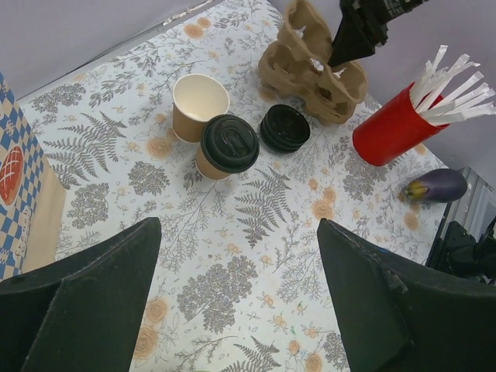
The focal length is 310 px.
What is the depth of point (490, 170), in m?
0.756
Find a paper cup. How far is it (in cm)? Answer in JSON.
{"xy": [200, 97], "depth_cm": 46.8}
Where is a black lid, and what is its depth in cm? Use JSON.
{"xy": [229, 141], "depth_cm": 42.5}
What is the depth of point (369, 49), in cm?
47.9
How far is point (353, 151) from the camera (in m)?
0.659
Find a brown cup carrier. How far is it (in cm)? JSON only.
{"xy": [331, 92], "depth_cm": 57.3}
